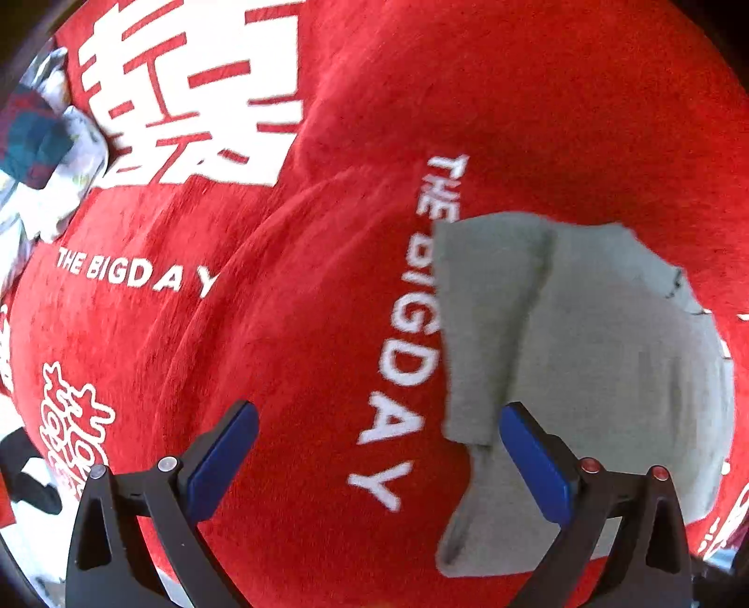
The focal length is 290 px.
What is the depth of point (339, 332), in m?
0.19
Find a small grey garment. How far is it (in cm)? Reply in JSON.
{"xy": [620, 372], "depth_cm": 14.5}
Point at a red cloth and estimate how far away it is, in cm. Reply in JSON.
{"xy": [542, 96], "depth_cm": 13.1}
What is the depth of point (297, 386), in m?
0.18
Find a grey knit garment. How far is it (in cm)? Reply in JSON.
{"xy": [570, 322], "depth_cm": 18.2}
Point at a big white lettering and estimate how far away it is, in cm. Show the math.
Location: (393, 347)
Opposite edges: (380, 357), (433, 371)
Span in the image = sqrt((433 - 380)**2 + (371 - 357)**2) = 55 px
Actual span ~ 3.5 cm
Distance from the camera = focal length * actual span / span in the image = 290 * 3.5 / 55 = 18.5 cm
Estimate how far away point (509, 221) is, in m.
0.21
